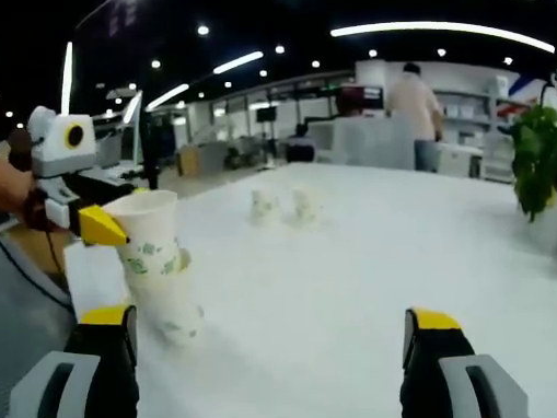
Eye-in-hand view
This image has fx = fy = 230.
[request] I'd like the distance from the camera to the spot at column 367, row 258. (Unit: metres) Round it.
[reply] 0.35 metres
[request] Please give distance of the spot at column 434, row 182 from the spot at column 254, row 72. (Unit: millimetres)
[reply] 5765 millimetres
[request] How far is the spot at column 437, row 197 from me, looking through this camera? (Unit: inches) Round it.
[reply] 23 inches
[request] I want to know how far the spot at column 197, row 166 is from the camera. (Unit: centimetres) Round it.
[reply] 526 centimetres
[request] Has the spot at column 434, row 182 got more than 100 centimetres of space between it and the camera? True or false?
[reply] False
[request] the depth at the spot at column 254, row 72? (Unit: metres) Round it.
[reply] 5.24 metres
